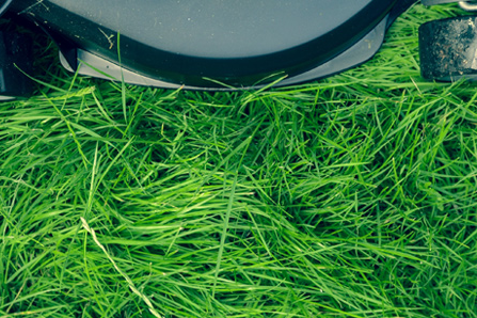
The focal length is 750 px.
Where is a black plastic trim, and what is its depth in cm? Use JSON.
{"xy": [216, 32], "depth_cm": 57.4}
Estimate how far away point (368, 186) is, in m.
0.63
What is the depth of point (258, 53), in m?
0.58
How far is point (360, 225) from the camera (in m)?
0.63
